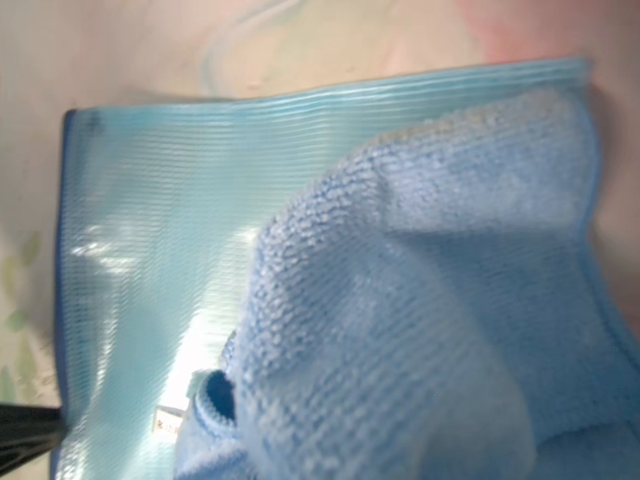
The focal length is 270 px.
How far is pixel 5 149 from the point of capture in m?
0.20

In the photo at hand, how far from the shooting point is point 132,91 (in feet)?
0.53

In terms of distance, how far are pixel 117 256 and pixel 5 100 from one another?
17.3 centimetres

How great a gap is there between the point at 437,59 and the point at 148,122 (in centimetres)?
15.5

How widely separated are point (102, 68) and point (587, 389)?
28.6 centimetres

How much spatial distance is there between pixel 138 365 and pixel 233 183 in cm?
11.4

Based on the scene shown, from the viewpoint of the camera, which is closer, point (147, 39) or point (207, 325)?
point (207, 325)

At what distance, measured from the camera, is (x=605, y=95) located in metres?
0.10

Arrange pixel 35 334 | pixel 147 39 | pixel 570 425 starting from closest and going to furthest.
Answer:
pixel 570 425 < pixel 147 39 < pixel 35 334

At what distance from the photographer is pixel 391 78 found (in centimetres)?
11.8

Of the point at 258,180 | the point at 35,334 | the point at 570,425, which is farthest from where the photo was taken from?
the point at 35,334

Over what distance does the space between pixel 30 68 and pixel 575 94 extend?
331 mm

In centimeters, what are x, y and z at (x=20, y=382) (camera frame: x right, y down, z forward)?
(-22.1, 9.7, 18.9)

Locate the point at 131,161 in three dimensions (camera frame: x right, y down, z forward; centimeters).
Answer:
(-11.4, -4.4, 15.9)

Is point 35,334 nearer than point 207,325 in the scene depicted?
No

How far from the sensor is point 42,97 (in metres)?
0.19

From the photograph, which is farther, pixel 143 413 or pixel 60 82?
pixel 60 82

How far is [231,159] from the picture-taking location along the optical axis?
0.14m

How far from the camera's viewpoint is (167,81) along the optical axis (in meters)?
0.15

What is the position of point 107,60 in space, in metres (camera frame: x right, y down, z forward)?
(-0.137, -0.107, 0.172)

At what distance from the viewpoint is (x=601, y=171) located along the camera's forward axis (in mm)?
95

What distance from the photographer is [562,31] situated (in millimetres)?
103
